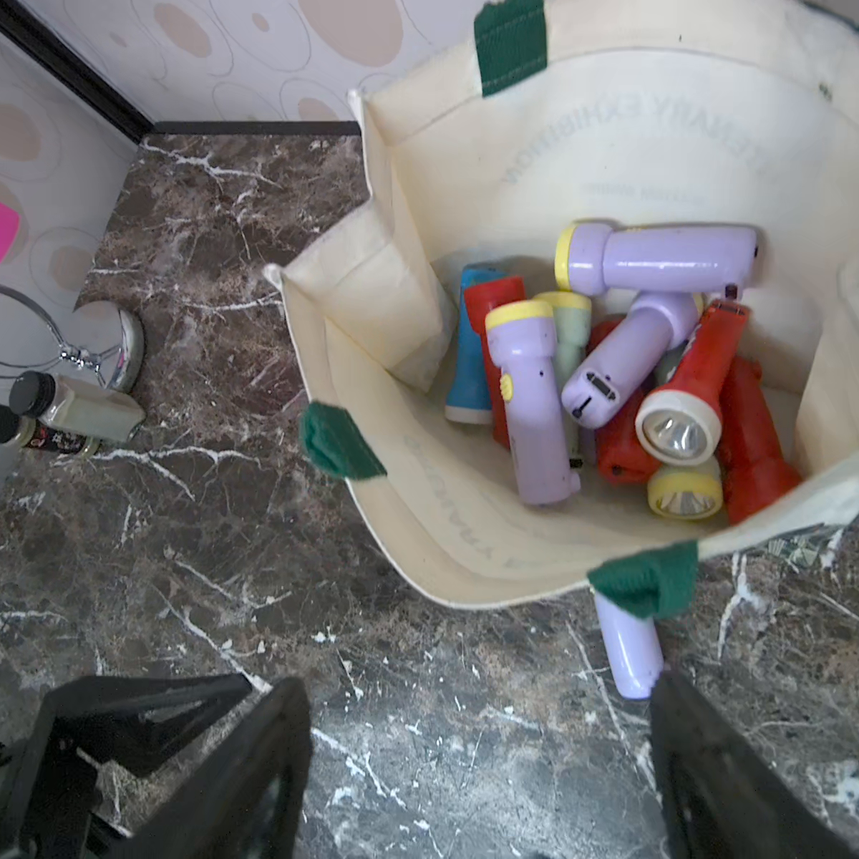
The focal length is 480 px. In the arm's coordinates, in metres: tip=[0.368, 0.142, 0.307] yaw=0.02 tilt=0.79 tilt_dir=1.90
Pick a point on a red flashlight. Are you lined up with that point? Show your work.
Red flashlight: pixel (483, 296)
Going straight down, the gripper lands at: (594, 607)
Error right in the picture ≈ -0.058 m
Error up in the picture ≈ 0.200 m
Picture right, in the arm's axes = (cos(yaw), sin(yaw)) = (cos(0.02), sin(0.02)) = (1.000, 0.020)
Picture up, in the arm's axes = (-sin(yaw), cos(yaw)) = (-0.020, 1.000)
Move = error right × picture right + error up × picture up = -0.058 × (1.000, 0.020) + 0.200 × (-0.020, 1.000) = (-0.062, 0.199) m
Goal = tip + move = (0.368, 0.142) + (-0.062, 0.199) = (0.306, 0.341) m
Length of the move = √((-0.062)² + 0.199²) = 0.208 m
Lined up (within 0.02 m)? 0.208 ≥ 0.02, so no
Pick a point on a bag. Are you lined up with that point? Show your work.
Bag: pixel (650, 112)
Going straight down, the gripper lands at: (594, 607)
Error right in the picture ≈ 0.056 m
Error up in the picture ≈ 0.243 m
Picture right, in the arm's axes = (cos(yaw), sin(yaw)) = (cos(0.02), sin(0.02)) = (1.000, 0.020)
Picture up, in the arm's axes = (-sin(yaw), cos(yaw)) = (-0.020, 1.000)
Move = error right × picture right + error up × picture up = 0.056 × (1.000, 0.020) + 0.243 × (-0.020, 1.000) = (0.051, 0.244) m
Goal = tip + move = (0.368, 0.142) + (0.051, 0.244) = (0.419, 0.386) m
Length of the move = √(0.051² + 0.244²) = 0.249 m
Lined up (within 0.02 m)? 0.249 ≥ 0.02, so no
